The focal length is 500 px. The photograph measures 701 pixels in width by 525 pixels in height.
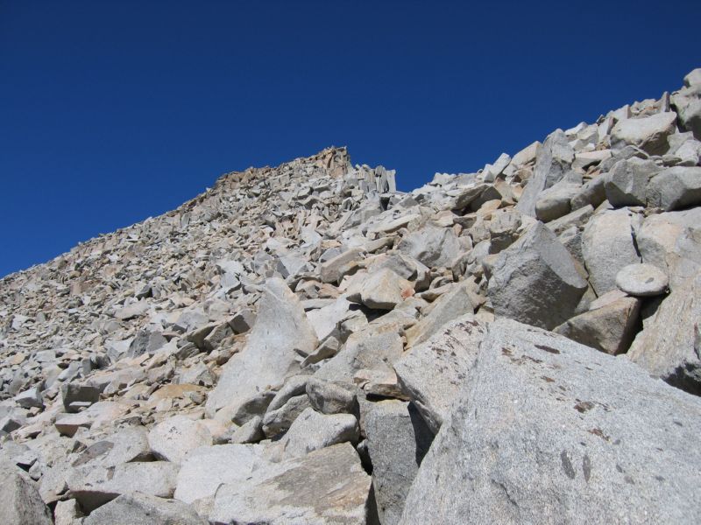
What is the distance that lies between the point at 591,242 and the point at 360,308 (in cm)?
305

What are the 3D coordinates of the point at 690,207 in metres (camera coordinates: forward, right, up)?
(5.07, 3.44, 0.55)

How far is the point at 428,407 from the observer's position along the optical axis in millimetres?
2869

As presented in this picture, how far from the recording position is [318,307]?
7.93 m

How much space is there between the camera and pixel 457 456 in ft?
7.41

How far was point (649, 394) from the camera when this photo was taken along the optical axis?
92.1 inches

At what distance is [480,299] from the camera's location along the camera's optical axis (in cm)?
538

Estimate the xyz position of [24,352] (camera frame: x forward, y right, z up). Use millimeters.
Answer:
(16125, -10486, -2893)

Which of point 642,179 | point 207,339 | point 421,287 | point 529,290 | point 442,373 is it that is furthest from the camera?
point 207,339

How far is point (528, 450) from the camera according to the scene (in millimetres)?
2014

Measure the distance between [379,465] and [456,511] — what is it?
1081 mm

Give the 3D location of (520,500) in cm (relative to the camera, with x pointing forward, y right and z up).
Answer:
(194, 66, -92)

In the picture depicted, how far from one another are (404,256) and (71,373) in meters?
8.59

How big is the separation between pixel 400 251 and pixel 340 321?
7.92 feet

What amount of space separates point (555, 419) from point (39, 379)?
44.8ft

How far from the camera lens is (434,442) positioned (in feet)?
8.27

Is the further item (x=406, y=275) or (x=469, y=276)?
(x=406, y=275)

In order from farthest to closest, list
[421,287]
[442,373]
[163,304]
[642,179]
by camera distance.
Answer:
[163,304] > [421,287] > [642,179] > [442,373]

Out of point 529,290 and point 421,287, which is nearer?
point 529,290

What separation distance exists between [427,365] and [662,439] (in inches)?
55.8

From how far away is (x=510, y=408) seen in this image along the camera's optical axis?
219cm

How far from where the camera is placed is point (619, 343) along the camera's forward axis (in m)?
3.74

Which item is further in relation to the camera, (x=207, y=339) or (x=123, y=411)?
(x=207, y=339)
